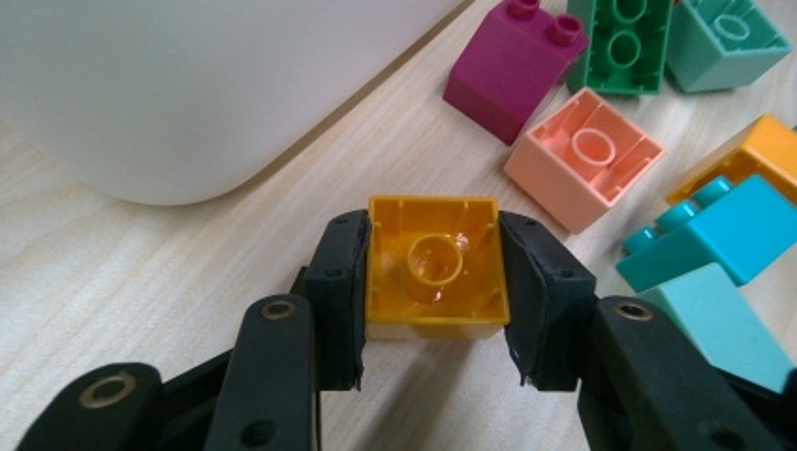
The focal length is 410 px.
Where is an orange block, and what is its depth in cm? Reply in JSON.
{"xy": [581, 156], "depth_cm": 11.9}
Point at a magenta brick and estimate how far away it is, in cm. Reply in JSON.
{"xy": [527, 44], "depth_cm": 12.9}
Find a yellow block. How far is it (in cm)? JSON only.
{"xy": [760, 153], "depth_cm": 11.5}
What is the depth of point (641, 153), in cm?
12.5
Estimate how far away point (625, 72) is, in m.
0.160
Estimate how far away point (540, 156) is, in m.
0.119
